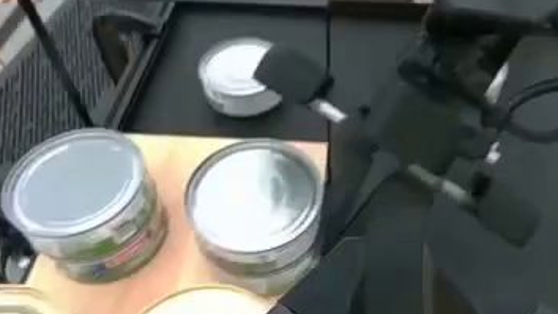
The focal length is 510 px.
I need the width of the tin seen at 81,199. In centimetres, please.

10.2 cm

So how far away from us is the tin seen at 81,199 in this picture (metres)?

0.310 m

